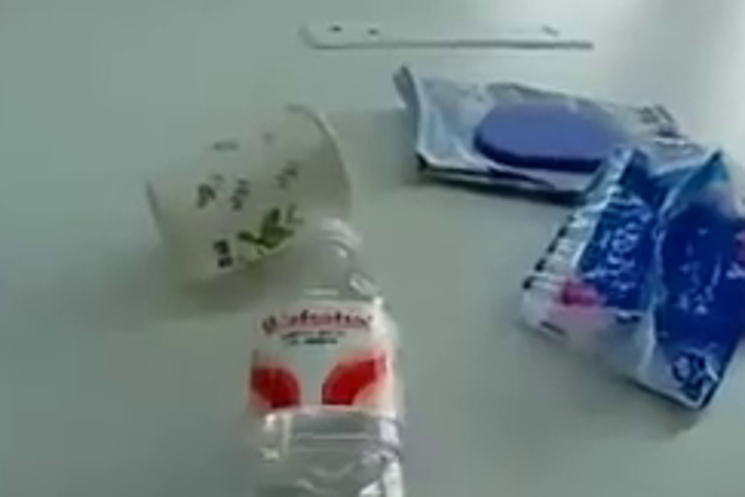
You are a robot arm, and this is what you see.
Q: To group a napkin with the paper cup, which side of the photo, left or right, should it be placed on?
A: left
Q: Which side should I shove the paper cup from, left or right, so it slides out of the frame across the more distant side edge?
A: left
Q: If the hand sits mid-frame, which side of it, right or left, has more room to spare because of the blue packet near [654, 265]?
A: left
